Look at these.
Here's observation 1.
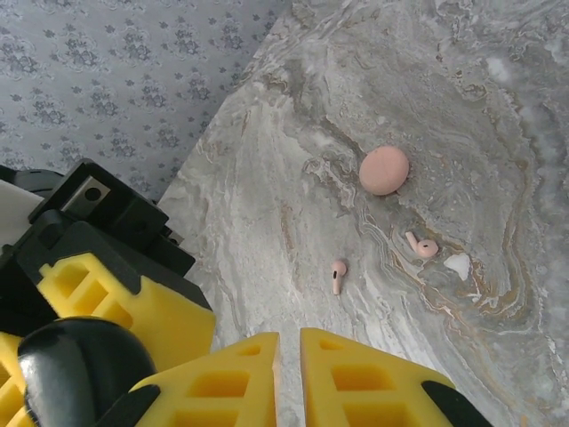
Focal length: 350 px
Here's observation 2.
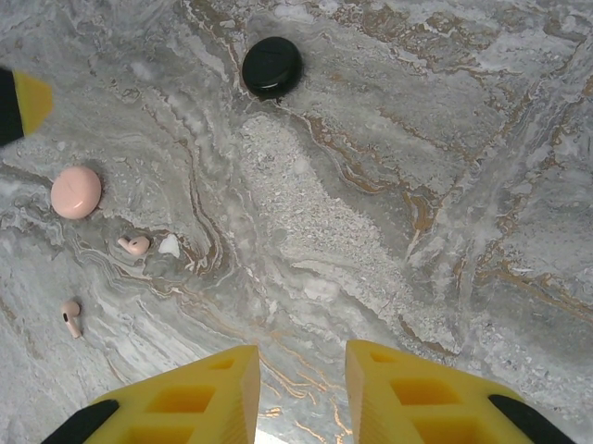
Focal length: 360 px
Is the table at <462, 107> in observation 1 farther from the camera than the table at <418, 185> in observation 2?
yes
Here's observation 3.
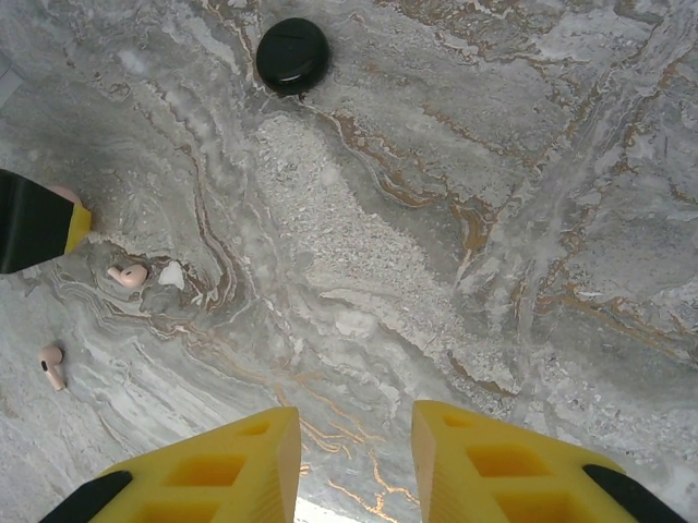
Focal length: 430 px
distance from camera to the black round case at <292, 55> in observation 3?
~10.5 in
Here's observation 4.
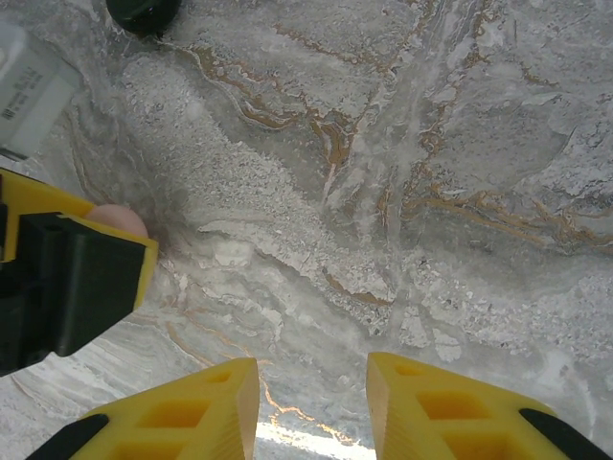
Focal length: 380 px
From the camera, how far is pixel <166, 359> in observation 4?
~8.9 in
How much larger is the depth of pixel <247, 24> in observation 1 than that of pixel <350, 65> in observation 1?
~8.5 in
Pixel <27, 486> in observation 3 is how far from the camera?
~11.7 in
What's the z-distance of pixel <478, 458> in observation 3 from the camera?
~2.8 in
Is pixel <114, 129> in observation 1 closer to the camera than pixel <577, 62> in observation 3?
no
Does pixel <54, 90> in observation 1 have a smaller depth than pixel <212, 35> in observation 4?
no
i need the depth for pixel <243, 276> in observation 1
~17.7 in
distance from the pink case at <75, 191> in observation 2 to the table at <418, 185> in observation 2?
~11.4 in
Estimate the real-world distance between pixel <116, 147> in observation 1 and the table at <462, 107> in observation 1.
~23.6 in
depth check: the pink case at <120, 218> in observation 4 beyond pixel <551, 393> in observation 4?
yes
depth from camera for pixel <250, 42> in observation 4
~8.8 in
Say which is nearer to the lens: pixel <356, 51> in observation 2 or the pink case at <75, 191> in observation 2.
pixel <356, 51> in observation 2
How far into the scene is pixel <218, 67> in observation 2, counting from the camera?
~12.5 in
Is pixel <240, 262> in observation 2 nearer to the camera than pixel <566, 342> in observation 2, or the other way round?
pixel <566, 342> in observation 2
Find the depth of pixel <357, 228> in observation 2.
~9.9 in
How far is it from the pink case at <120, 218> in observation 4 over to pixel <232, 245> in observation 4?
~2.5 in
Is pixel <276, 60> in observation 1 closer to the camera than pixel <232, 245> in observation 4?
no
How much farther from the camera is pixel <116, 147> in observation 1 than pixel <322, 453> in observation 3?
16.6 in
